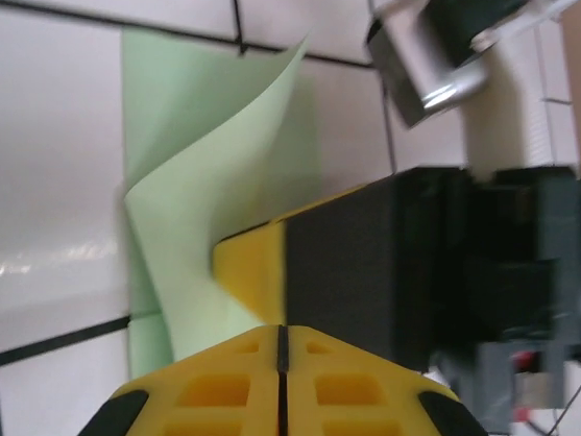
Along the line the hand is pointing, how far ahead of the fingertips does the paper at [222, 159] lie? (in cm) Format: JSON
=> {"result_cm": 8.3}
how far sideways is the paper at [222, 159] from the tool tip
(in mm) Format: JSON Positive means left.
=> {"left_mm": 24}
